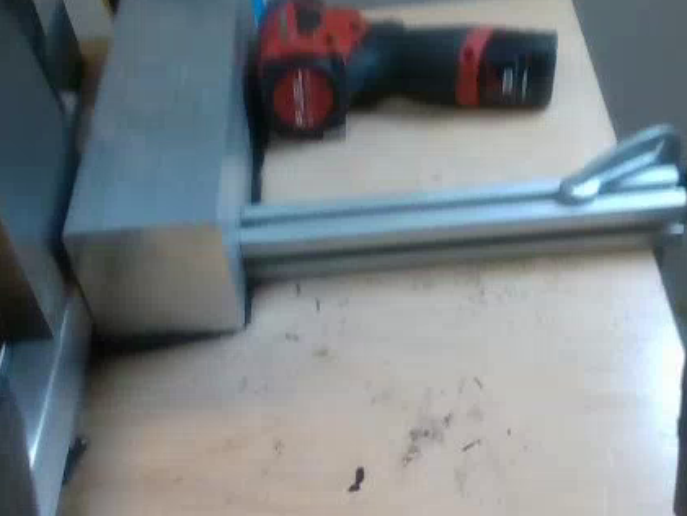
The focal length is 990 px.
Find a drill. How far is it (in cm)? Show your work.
Pixel: (325, 62)
Endpoints: (254, 58), (548, 103)
Size in pixels = √((548 − 254)² + (103 − 58)²) = 297 px
Actual size ≈ 18.8 cm
Depth = focal length × actual size / size in pixels = 990 × 18.8 / 297 = 62.7 cm
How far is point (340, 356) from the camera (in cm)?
51.2
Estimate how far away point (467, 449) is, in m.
0.463
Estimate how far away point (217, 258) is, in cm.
49.8
